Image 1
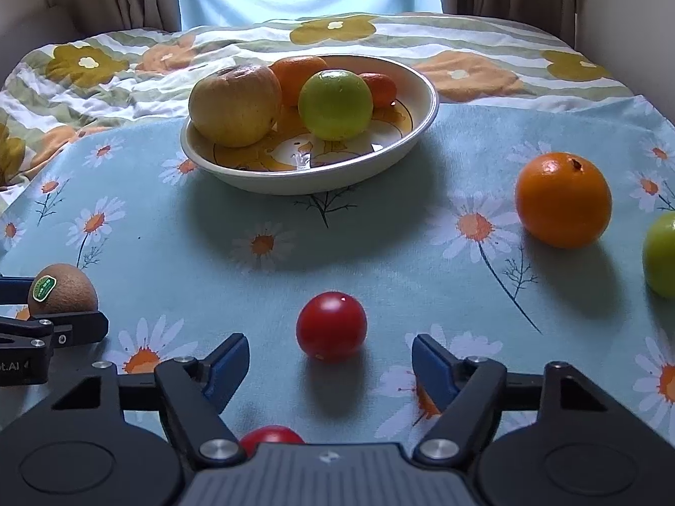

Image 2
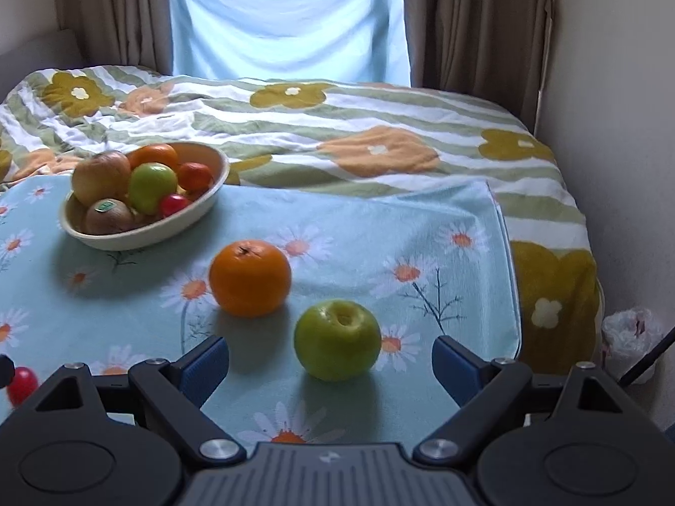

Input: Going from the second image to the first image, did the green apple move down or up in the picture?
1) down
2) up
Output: 2
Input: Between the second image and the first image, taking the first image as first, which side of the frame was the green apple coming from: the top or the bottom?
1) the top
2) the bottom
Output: 1
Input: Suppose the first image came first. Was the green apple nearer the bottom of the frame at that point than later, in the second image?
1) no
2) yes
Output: 1
